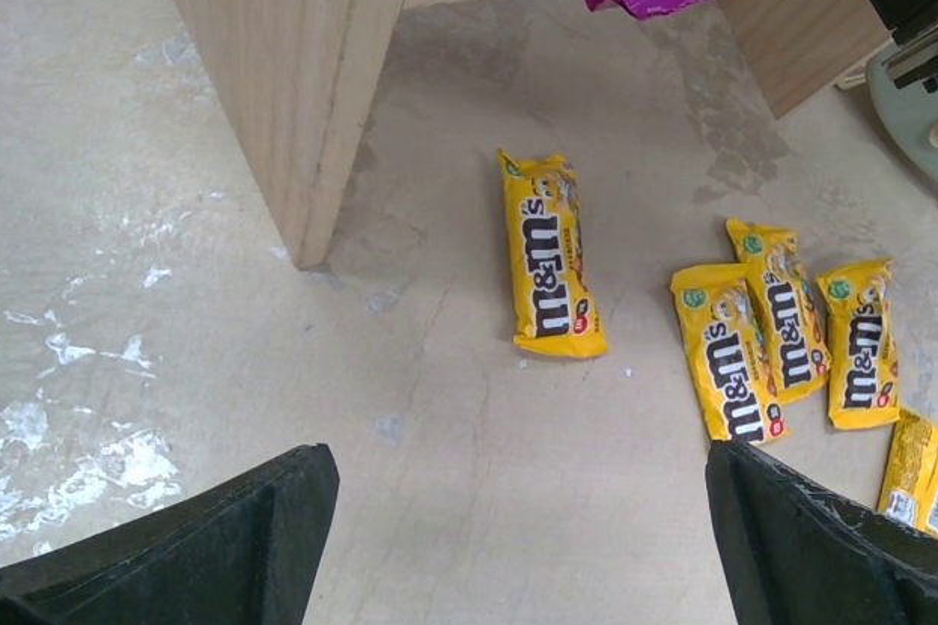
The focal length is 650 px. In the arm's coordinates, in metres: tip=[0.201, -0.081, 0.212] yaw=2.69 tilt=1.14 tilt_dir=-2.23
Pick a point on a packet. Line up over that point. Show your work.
Packet: pixel (557, 312)
Going straight down, the gripper lands at: (375, 492)
Error right in the image ≈ 0.091 m
Error up in the image ≈ 0.102 m
Image right, in the arm's axes = (cos(yaw), sin(yaw)) = (cos(2.69), sin(2.69)) = (-0.900, 0.436)
Image up, in the arm's axes = (-sin(yaw), cos(yaw)) = (-0.436, -0.900)
Move = error right × image right + error up × image up = 0.091 × (-0.900, 0.436) + 0.102 × (-0.436, -0.900) = (-0.126, -0.052) m
New position = tip + move = (0.201, -0.081) + (-0.126, -0.052) = (0.075, -0.133) m
Distance to move = √((-0.126)² + (-0.052)²) = 0.136 m
Already lined up (within 0.02 m)? 0.136 ≥ 0.02, so no
